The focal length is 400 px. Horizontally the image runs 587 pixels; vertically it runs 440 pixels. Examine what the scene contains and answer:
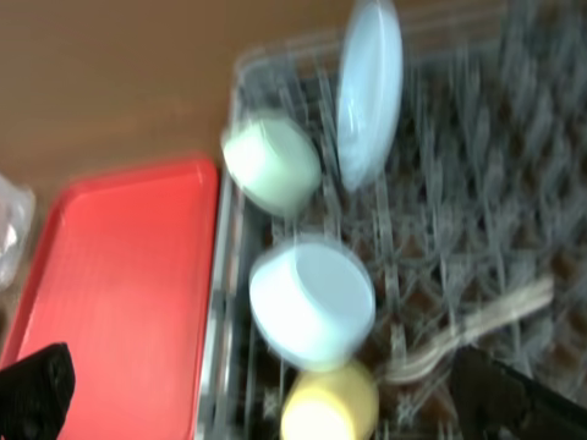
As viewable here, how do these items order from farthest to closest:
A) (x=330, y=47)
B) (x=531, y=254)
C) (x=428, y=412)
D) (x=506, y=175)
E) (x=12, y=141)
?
(x=12, y=141) > (x=330, y=47) > (x=506, y=175) > (x=531, y=254) > (x=428, y=412)

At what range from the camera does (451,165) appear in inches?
18.81

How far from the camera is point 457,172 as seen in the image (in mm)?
471

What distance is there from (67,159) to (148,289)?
0.351 meters

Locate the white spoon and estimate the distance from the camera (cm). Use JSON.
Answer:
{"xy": [475, 330], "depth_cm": 38.8}

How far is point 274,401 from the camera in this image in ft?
1.306

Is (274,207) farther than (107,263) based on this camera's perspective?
No

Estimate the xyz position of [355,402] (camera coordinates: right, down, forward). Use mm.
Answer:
(51, 154, 338)

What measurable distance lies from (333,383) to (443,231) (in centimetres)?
20.5

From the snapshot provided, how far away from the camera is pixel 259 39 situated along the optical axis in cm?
60.8

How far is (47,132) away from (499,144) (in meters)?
0.770

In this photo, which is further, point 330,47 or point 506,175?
point 330,47

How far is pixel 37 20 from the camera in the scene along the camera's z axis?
54.9 cm

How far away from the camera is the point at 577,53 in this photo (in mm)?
478

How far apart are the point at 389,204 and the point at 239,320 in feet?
0.712

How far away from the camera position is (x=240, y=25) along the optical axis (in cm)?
58.4

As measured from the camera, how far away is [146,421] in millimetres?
429

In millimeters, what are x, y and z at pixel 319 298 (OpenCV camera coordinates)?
(21, 65, 332)
